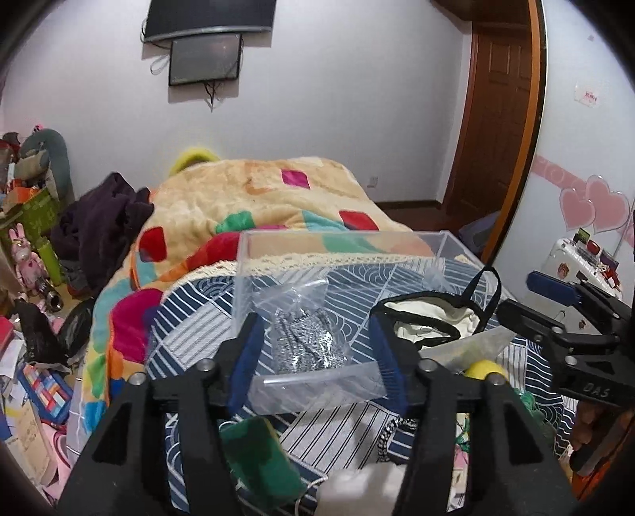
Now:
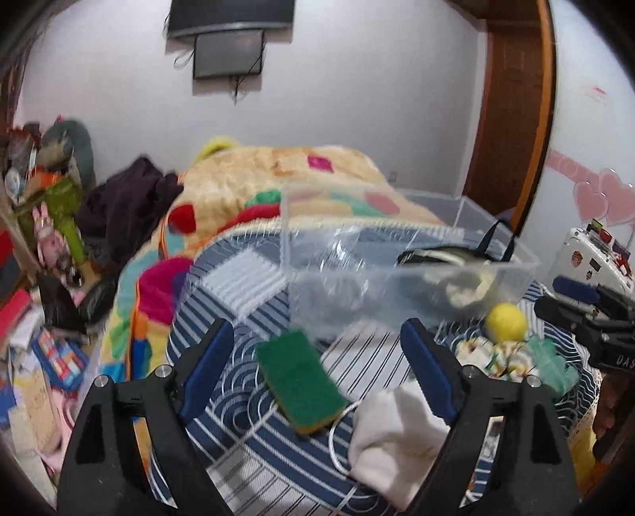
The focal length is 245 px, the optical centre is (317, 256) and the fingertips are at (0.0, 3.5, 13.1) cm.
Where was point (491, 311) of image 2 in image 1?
[469, 368]
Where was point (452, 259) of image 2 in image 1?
[430, 313]
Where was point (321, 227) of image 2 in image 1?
[289, 271]
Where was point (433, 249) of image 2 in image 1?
[410, 298]
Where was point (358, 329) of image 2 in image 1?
[324, 401]
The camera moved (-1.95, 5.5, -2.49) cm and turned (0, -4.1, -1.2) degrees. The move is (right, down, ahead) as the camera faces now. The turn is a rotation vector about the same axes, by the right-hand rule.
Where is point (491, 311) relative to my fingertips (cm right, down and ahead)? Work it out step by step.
Match in image 1: (469, 368)
Lens distortion: too large to triangulate
Depth: about 18.8 cm
Right of the camera: about 16.7 cm
Down from the camera: about 5.3 cm
From the fingertips = (right, down, depth) - fingertips = (16.7, 5.3, 18.8) - (0.0, 3.5, 13.1) = (16.7, 1.8, 5.7) cm
Between the fingers? no
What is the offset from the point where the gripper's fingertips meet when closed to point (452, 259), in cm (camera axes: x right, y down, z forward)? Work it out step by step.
Match in image 1: (430, 313)
Lens distortion: too large to triangulate
Depth: about 24.4 cm
Right of the camera: about 15.1 cm
Down from the camera: about 0.3 cm
From the fingertips = (right, down, depth) - fingertips = (15.1, 0.3, 24.4) - (0.0, 3.5, 13.1) = (15.1, -3.2, 11.3) cm
Between the fingers? no
